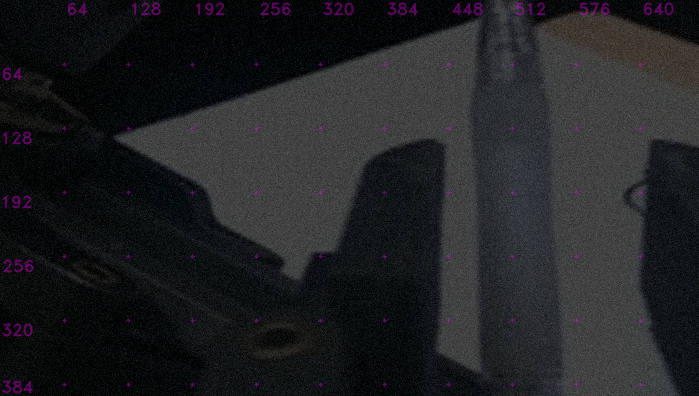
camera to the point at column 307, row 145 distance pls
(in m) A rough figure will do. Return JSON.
{"result_m": 0.46}
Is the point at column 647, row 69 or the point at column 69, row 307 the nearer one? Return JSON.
{"result": "point at column 69, row 307"}
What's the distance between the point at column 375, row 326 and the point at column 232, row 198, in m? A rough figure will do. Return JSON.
{"result_m": 0.35}
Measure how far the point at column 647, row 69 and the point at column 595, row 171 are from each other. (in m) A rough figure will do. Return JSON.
{"result_m": 0.16}
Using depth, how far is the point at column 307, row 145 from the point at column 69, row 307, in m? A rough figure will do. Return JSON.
{"result_m": 0.39}
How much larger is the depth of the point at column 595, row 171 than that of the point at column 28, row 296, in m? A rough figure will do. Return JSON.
{"result_m": 0.33}
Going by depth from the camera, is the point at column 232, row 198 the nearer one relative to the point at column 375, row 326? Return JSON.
{"result": false}
